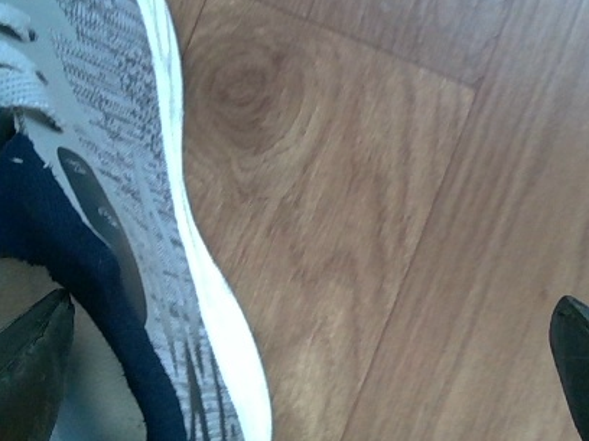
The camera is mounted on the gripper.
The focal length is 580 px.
Question: Give me the range from the camera to the surface at (439, 339). Report lengths in m. Reply in plain English.
Answer: The z-distance from the camera to the surface at (439, 339) is 0.219 meters.

Question: What's the spatial distance between the surface at (298, 238) and the surface at (329, 381)? Report lengths in m. Reply in plain English.
Answer: As the crow flies, the surface at (298, 238) to the surface at (329, 381) is 0.055 meters.

Question: At what distance from the camera does the surface at (329, 381) appear? Report lengths in m. Reply in plain English.
Answer: From the lens, the surface at (329, 381) is about 0.220 meters away.

Question: how far away is the surface at (155, 133) from the camera in this shot
Report lengths in m. Reply in plain English.
Answer: From the lens, the surface at (155, 133) is about 0.128 meters away.

Question: How far does the camera sit from the surface at (298, 238)? Report lengths in m. Reply in plain English.
Answer: From where the picture was taken, the surface at (298, 238) is about 0.211 meters away.

Question: Guess how far the surface at (472, 173) is from the lens. Report lengths in m. Reply in plain English.
Answer: From the viewpoint of this photo, the surface at (472, 173) is 0.211 meters away.

Question: Give me the range from the camera to the surface at (432, 342). Report lengths in m. Reply in plain English.
Answer: The scene depth at the surface at (432, 342) is 0.219 meters.

Question: Are the camera and the surface at (367, 275) separated by more than 0.1 meters?
Answer: Yes.

